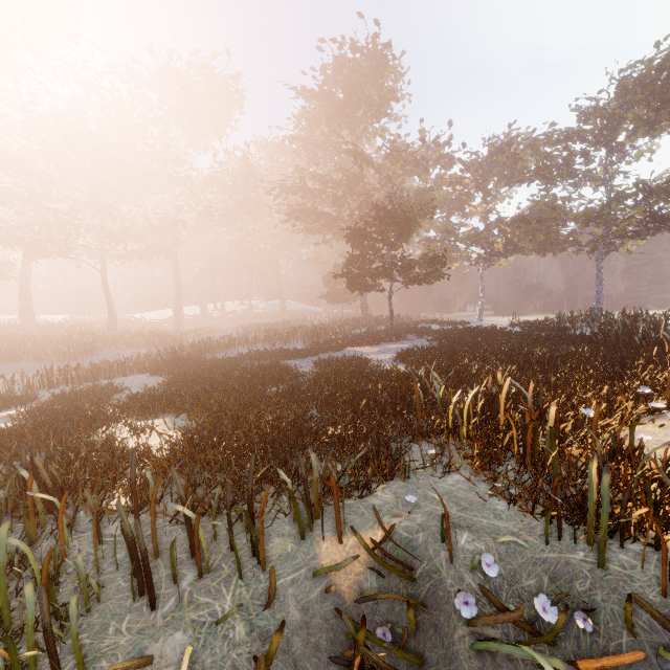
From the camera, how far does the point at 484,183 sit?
36312mm

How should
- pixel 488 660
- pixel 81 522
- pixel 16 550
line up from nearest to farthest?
1. pixel 488 660
2. pixel 16 550
3. pixel 81 522

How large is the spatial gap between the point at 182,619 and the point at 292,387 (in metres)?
8.10

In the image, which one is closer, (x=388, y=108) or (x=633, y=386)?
(x=633, y=386)

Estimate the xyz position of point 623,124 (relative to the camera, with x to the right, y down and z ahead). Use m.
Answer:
(20.72, -15.15, 24.06)

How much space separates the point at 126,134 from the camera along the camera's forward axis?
1512 inches

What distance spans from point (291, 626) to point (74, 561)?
9.32ft

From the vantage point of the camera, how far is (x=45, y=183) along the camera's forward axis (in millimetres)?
31422

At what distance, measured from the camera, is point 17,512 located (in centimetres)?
525

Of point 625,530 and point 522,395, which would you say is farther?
point 522,395

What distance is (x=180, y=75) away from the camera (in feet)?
133

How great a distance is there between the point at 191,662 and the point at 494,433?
5.41 meters

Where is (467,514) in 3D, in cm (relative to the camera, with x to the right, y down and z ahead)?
(170, 230, 429)

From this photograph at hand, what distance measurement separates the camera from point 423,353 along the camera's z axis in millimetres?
15086

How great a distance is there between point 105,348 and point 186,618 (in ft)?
115

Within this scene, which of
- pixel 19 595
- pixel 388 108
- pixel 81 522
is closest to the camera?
pixel 19 595

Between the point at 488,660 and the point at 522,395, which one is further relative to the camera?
the point at 522,395

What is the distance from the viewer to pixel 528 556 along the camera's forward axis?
3709mm

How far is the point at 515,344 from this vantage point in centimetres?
1493

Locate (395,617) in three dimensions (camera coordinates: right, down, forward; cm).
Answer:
(65, 305, 362)

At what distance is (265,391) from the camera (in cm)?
1090

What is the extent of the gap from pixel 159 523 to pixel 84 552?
0.85 m

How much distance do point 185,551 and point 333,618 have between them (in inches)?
76.5
